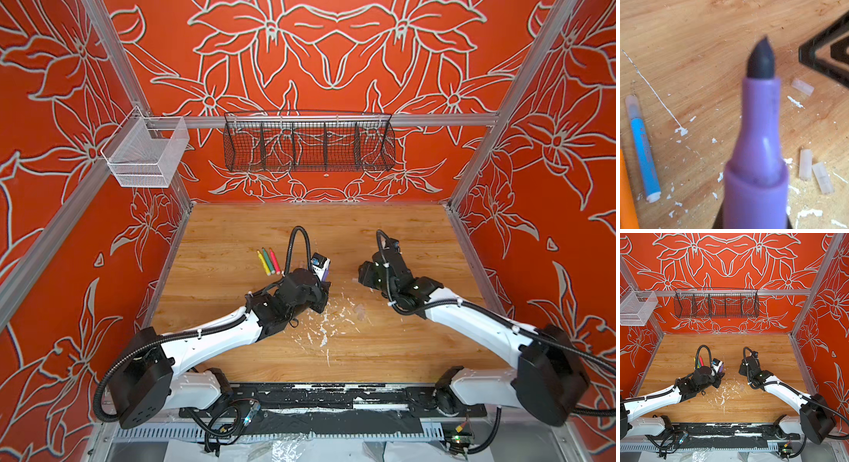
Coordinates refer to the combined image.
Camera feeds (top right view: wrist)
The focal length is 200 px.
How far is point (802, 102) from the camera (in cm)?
32.1
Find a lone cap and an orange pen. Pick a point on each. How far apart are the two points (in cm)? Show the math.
Lone cap: at (802, 87), depth ~ 32.3 cm
Orange pen: at (621, 181), depth ~ 22.3 cm
Offset across the image ~ 25.1 cm
Depth offset = 32.3 - 22.3 = 10.0 cm
Total distance = sqrt(offset across the image**2 + depth offset**2) = sqrt(25.1**2 + 10.0**2) = 27.0 cm
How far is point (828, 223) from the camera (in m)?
0.237
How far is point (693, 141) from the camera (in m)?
0.268
